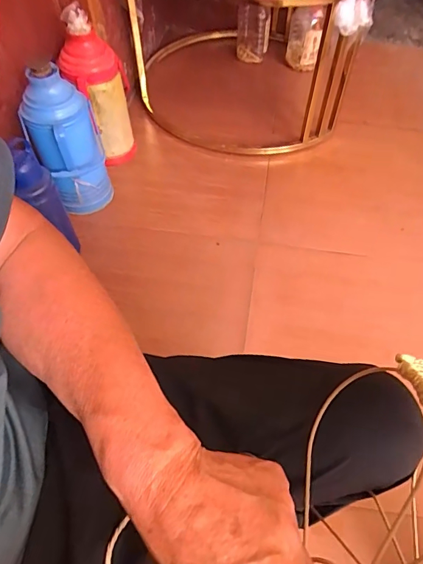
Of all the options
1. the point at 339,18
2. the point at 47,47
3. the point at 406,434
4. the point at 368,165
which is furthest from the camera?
the point at 368,165

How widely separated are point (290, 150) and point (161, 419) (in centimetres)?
113.9

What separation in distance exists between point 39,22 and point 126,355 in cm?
102.6

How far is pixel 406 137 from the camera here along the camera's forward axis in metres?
1.300

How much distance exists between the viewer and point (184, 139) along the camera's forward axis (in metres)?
1.299

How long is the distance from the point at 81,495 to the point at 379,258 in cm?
92.8

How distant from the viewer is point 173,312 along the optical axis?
980mm

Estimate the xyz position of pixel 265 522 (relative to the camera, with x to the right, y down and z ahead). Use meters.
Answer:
(0.033, 0.145, 0.257)

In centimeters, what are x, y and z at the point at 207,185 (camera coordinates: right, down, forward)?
(-0.8, -27.8, 120.5)

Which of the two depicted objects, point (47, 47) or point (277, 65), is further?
point (277, 65)

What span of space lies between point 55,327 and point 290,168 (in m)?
1.045

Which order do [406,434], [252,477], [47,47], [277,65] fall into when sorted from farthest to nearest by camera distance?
[277,65], [47,47], [406,434], [252,477]

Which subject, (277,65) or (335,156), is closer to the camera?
(335,156)

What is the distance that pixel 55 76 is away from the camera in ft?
2.878

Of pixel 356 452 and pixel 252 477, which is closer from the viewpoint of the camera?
pixel 252 477

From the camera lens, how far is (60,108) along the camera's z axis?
35.74 inches

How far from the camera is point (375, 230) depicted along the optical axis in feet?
3.622

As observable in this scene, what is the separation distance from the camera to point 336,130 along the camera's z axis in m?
1.322

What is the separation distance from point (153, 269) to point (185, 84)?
0.813 meters

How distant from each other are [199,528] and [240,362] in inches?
7.93

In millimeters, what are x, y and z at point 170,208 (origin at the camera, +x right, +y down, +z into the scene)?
(-112, -203, 1171)

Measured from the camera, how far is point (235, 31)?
1.488 m

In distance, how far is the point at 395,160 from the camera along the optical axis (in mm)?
1197
